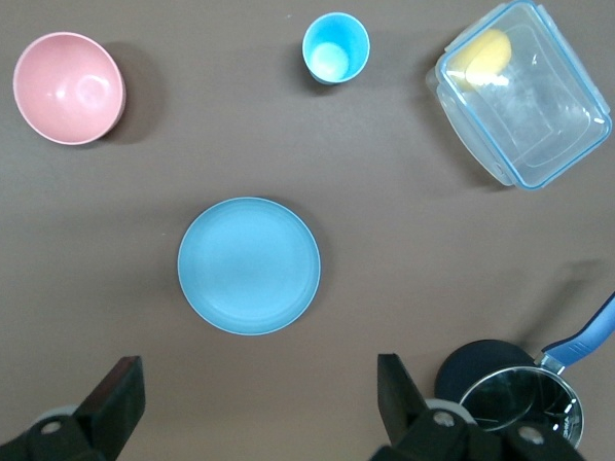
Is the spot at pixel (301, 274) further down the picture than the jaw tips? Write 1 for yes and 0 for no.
0
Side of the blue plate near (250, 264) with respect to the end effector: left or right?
left
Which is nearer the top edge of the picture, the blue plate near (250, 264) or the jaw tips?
the blue plate near (250, 264)
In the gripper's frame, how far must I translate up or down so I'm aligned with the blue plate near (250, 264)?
5.9 cm down
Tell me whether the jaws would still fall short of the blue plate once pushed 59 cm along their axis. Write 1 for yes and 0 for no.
0
